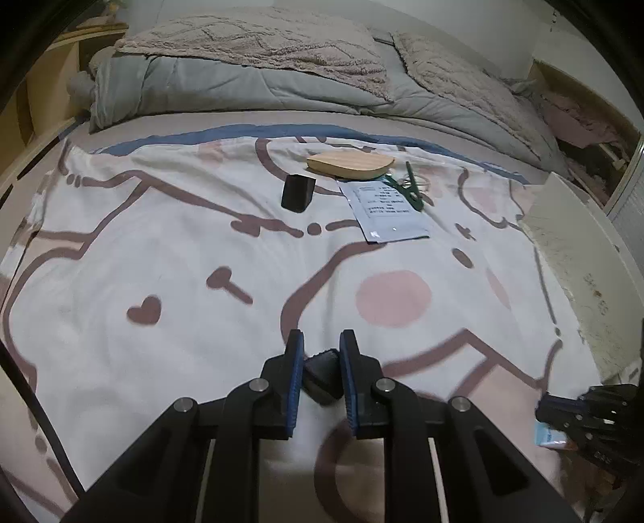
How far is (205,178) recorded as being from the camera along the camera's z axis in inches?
8.04

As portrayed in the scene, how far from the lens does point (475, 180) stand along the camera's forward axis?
292mm

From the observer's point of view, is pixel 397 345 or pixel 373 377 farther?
pixel 397 345

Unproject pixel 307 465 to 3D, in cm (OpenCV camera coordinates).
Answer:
(-0.6, 9.6, 9.8)

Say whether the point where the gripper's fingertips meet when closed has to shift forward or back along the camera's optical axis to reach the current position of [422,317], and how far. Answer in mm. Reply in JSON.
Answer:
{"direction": "forward", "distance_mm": 32}

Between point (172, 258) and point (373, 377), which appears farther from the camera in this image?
point (172, 258)

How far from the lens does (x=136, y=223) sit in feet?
0.546

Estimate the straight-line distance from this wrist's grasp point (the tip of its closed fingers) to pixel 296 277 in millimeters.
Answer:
52

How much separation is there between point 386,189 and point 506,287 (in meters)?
0.163

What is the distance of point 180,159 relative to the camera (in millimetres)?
202

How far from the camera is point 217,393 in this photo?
11.4 cm

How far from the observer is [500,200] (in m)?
0.304

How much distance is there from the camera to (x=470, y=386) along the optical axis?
0.134m

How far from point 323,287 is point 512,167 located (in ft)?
2.616

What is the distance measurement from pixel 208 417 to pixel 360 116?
0.619 metres

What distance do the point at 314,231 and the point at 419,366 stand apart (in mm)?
129

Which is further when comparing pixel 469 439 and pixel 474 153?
pixel 474 153

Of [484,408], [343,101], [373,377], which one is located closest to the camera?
[373,377]

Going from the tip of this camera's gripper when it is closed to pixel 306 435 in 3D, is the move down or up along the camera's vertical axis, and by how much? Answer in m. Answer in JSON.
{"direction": "down", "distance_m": 0.048}

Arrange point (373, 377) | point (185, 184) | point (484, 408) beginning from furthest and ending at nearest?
point (185, 184)
point (484, 408)
point (373, 377)

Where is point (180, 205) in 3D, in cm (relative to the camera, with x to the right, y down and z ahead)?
(-12.0, -6.0, 18.4)

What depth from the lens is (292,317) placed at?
15.0cm

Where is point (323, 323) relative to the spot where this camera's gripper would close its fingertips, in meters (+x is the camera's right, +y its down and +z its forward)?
(0.003, -0.005, 0.019)

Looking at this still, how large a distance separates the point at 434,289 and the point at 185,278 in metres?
0.184

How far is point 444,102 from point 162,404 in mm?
836

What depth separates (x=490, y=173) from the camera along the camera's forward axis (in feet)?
1.051

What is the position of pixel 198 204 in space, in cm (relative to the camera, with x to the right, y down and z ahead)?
(-10.4, -6.1, 18.9)
